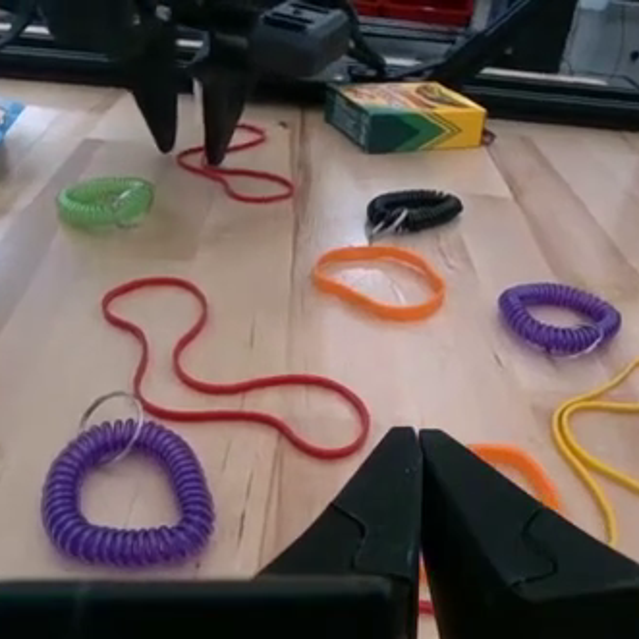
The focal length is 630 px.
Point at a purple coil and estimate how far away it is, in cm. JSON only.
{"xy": [97, 543], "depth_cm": 16.5}
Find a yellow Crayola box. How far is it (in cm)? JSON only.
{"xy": [398, 116], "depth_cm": 42.9}
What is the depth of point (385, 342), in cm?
26.0
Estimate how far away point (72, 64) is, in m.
0.492
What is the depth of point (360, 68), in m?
0.521
